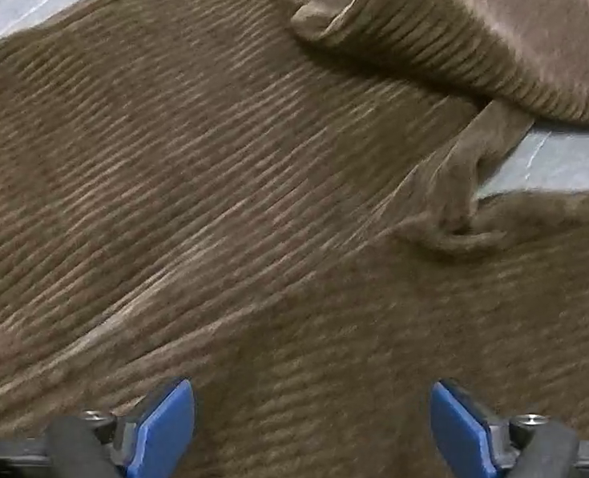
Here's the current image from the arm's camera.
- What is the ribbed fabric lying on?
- A light grey surface.
- How far is the point at (66, 168) from the point at (61, 398) (cm)? No need to be exact. Reply in plain English.
- The distance of the point at (66, 168) from the point at (61, 398) is about 12 cm.
- What distance is the brown ribbed pants located at (190, 190) from the camera at (cm)? No need to be exact. Reply in plain English.
- The range from the camera to the brown ribbed pants located at (190, 190) is 28 cm.
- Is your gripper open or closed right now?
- It is open.
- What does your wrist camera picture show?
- It shows a rumpled brown corduroy-like cloth or garment lying on a light grey surface, with two blue-padded gripper fingers at the bottom edge.
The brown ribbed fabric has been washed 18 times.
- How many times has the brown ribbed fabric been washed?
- It has been washed 18 times.
- Estimate depth: the point at (116, 53). I need it in cm. No need to be exact. Reply in plain English.
- The scene depth at the point at (116, 53) is 31 cm.
- Say how much deeper the point at (324, 83) sits than the point at (86, 263). I need it in cm. No need to be exact. Reply in plain English.
- Compared with the point at (86, 263), the point at (324, 83) is farther from the lens by 4 cm.
